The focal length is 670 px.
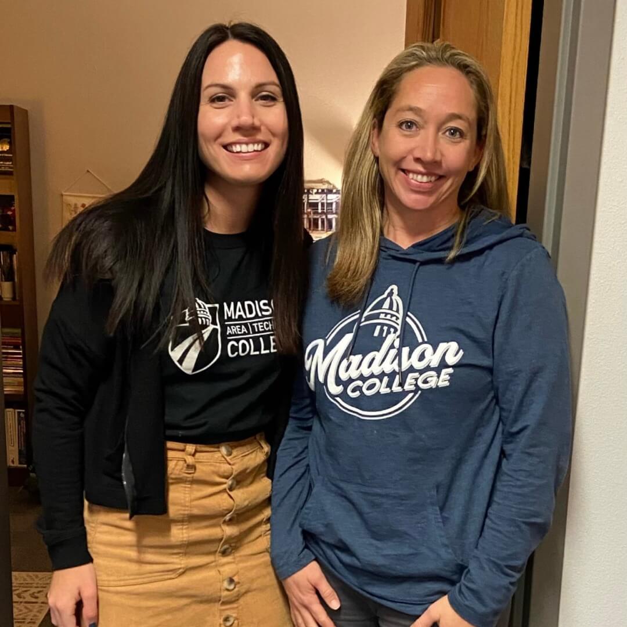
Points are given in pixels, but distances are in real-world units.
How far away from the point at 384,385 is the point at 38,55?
3142 mm

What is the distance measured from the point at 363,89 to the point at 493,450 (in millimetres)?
2751

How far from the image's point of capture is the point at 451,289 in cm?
102

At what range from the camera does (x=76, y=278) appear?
3.53 feet

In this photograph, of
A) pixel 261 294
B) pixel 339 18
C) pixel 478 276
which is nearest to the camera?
pixel 478 276

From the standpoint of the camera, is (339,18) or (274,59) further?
(339,18)

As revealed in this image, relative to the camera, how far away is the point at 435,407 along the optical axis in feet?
3.32

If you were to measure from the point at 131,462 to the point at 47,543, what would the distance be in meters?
0.21

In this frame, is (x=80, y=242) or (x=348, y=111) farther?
(x=348, y=111)

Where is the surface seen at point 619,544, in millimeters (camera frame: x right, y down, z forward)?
(480, 362, 1045)

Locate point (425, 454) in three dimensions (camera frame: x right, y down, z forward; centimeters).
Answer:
(17, 22, 102)

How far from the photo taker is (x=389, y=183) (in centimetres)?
109

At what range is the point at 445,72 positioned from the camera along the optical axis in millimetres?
1039

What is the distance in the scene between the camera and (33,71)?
340 cm

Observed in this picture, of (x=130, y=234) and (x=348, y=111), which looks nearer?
(x=130, y=234)

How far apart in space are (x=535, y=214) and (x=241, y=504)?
697 mm

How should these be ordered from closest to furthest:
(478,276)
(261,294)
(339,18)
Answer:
(478,276), (261,294), (339,18)

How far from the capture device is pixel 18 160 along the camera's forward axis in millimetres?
3273

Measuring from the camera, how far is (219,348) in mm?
1124

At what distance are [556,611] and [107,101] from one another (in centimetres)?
317

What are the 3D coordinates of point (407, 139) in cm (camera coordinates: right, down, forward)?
(15, -28, 105)

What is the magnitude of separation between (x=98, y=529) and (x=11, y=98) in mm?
2957

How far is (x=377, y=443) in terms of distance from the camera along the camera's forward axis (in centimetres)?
105
